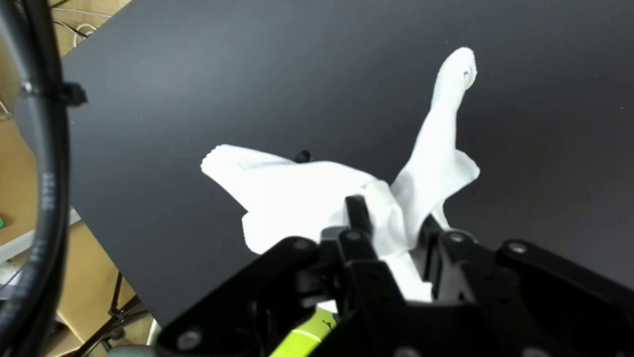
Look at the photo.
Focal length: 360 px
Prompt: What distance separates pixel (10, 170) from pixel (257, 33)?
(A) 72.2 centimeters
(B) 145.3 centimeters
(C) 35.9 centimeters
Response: (B)

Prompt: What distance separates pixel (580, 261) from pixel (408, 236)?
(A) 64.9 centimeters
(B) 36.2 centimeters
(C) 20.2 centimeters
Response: (B)

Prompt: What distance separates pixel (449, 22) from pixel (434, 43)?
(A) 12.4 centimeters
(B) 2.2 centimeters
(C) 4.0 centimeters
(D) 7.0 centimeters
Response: (B)

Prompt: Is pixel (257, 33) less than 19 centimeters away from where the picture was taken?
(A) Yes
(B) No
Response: (B)

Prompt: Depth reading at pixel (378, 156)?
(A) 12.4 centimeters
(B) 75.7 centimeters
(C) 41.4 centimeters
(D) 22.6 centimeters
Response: (C)

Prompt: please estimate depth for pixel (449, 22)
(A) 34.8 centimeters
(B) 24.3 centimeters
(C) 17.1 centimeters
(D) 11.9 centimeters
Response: (A)

